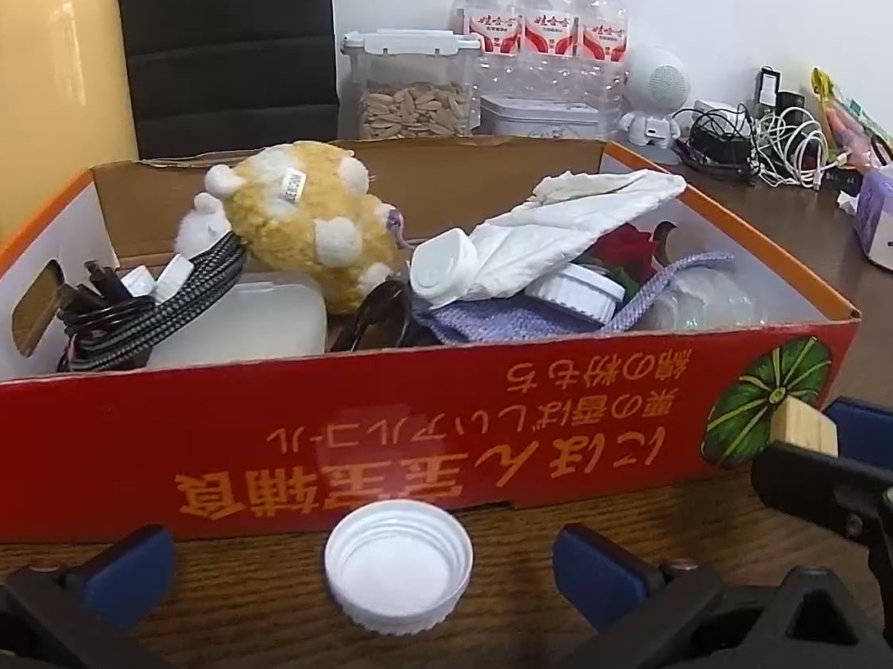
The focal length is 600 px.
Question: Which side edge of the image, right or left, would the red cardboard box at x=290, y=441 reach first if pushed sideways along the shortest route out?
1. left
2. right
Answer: 1. left

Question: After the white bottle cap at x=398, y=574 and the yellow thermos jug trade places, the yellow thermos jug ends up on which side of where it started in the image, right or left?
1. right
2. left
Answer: 1. right

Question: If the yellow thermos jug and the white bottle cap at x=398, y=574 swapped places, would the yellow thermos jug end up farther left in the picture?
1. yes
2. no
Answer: 2. no

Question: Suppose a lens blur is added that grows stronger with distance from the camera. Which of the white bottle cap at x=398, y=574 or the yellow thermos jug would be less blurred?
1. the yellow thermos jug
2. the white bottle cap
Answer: 2. the white bottle cap

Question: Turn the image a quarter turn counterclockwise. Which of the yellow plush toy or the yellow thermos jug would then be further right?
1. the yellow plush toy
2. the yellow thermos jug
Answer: 1. the yellow plush toy

